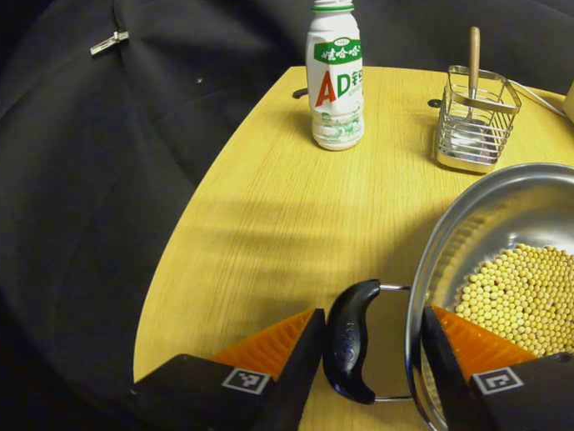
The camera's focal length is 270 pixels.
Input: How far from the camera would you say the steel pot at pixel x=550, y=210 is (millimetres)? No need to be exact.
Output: 145
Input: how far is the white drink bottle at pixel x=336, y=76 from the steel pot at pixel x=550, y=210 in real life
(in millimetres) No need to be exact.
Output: 251
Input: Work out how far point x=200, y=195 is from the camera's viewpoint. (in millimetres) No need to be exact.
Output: 297
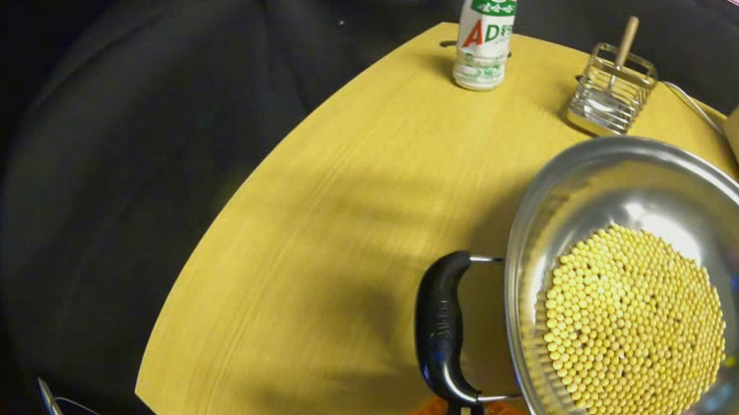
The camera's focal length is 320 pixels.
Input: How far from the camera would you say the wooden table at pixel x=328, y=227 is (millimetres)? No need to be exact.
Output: 247
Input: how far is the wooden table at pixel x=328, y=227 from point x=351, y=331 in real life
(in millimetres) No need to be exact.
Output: 94
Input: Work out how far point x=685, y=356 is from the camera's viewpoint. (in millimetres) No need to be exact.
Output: 116
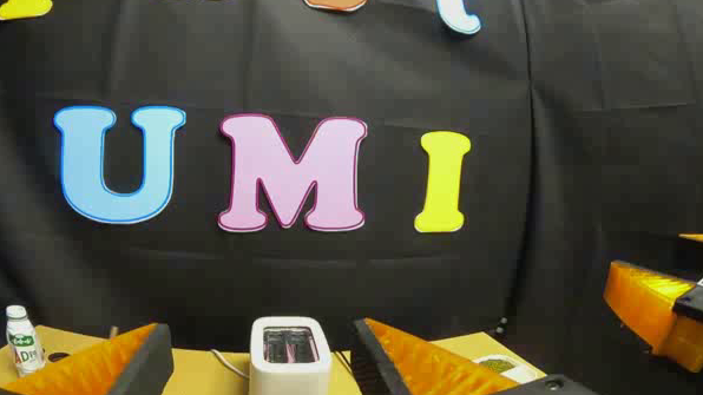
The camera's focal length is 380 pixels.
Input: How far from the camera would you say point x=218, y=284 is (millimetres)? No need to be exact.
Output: 890
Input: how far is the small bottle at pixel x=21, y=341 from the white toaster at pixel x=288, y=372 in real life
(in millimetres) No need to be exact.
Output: 472
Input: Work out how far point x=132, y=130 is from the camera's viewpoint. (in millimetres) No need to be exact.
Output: 790
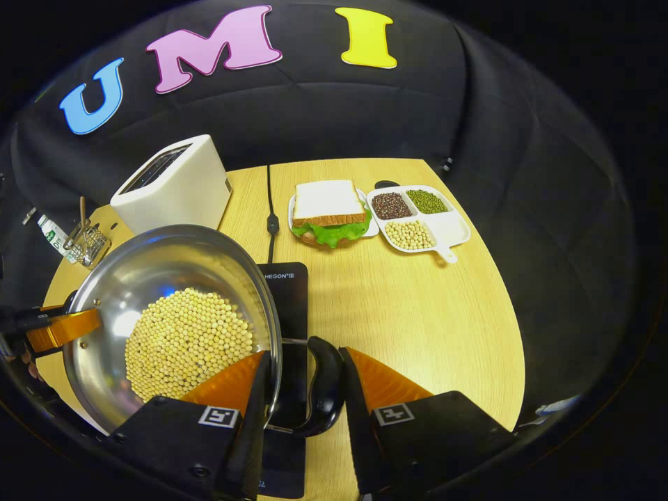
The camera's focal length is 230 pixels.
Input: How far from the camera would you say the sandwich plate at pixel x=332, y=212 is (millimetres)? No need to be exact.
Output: 306
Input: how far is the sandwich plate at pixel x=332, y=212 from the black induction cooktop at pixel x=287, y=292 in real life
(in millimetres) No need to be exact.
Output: 142
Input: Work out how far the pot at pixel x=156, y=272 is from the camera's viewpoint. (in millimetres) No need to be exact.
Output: 194
